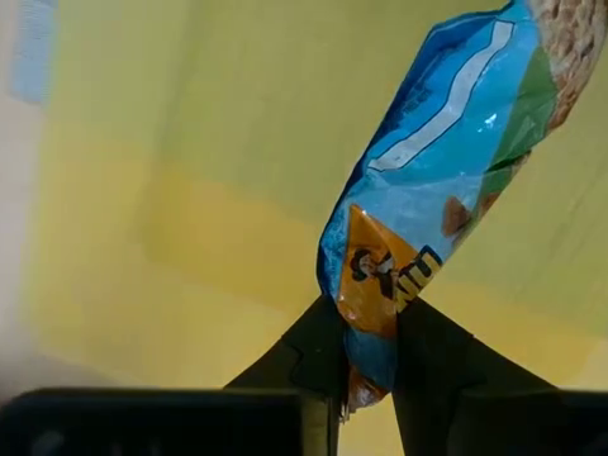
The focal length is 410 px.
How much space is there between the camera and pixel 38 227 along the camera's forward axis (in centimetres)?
21.4

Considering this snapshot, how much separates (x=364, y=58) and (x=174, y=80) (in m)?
0.09

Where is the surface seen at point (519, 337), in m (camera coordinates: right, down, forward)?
(0.117, 0.059, 0.219)

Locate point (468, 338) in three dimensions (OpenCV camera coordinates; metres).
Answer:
(0.029, 0.020, 0.071)

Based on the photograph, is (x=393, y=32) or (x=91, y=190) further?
(x=91, y=190)

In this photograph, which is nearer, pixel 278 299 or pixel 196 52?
pixel 196 52

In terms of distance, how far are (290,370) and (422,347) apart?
2.4 cm

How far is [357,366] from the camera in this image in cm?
8.1

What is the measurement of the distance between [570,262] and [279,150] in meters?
0.16

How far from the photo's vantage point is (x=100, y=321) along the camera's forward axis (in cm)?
22.8

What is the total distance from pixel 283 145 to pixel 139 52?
0.257ft

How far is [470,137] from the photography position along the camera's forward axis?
0.250 ft

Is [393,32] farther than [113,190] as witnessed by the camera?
No

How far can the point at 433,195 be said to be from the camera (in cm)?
7.8

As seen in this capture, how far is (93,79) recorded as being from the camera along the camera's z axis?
19.4cm

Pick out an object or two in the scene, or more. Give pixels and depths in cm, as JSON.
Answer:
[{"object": "blue granola bar", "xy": [455, 165], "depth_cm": 7.7}]

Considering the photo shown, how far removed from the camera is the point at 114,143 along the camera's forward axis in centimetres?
20.2

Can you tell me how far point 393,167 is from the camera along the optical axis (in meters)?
0.08
